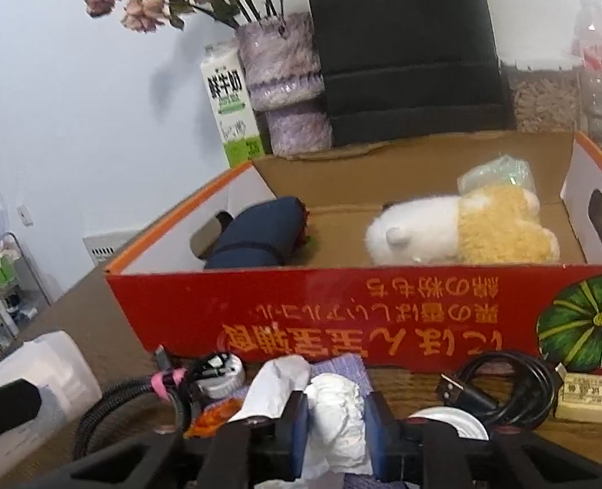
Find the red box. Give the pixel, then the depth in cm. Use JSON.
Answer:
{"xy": [391, 300], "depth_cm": 19.0}

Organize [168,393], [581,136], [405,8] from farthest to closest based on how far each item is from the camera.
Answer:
[405,8] > [581,136] > [168,393]

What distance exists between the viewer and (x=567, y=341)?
0.17 m

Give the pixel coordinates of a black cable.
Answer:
(504,391)

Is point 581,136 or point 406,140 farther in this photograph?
point 406,140

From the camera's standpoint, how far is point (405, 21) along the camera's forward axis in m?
0.51

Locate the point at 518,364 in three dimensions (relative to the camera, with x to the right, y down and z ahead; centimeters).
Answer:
(9.8, 5.2, 16.7)

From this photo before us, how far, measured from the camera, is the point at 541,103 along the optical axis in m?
0.48

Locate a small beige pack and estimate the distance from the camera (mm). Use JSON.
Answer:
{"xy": [589, 396], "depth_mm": 151}

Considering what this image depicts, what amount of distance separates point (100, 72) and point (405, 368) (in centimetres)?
105.3

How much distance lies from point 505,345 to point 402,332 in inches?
2.01

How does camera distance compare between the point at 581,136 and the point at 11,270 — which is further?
the point at 11,270

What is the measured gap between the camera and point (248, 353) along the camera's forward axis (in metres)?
0.25

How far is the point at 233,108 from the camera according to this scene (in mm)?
715

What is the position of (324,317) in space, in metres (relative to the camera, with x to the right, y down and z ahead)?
(0.012, 0.037, 0.210)

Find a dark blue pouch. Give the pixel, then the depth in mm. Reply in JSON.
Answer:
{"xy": [260, 234], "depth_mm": 312}

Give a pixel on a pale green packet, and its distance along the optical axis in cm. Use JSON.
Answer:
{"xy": [495, 171], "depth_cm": 29.7}

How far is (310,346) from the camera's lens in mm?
226

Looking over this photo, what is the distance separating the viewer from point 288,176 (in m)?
0.44

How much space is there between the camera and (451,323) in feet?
0.61

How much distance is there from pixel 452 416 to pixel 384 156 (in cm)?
28.0

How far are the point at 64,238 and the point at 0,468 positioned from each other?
1439mm
